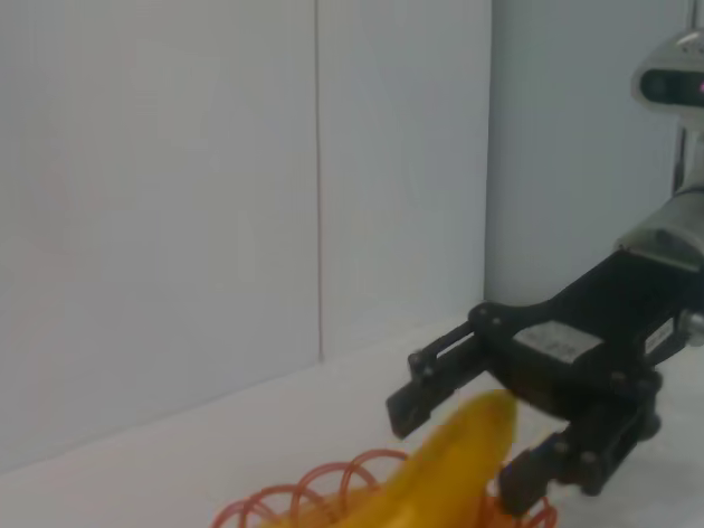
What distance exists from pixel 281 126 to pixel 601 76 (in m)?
0.474

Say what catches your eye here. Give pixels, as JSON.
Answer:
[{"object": "basket", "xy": [291, 508]}, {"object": "banana", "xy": [436, 482]}]

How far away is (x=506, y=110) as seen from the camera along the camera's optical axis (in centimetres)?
96.0

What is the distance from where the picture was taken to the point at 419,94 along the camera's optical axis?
81.0 centimetres

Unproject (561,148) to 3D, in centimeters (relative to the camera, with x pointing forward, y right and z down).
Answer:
(92.5, 28.1, -15.6)

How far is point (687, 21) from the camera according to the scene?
0.816 meters

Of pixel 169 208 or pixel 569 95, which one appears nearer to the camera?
pixel 169 208

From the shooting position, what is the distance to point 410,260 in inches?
32.80

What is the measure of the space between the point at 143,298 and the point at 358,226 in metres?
0.277

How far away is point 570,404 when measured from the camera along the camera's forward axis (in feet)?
0.993

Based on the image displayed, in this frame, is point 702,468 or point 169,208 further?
point 169,208

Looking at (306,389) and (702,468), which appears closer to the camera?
(702,468)

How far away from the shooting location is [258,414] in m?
0.567

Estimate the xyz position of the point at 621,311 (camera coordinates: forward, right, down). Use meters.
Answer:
(0.332, 0.130, 0.023)

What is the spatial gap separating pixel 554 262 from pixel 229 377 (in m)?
0.524

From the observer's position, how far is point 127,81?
1.650ft

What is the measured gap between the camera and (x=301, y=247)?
2.202ft

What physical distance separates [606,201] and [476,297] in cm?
21.6
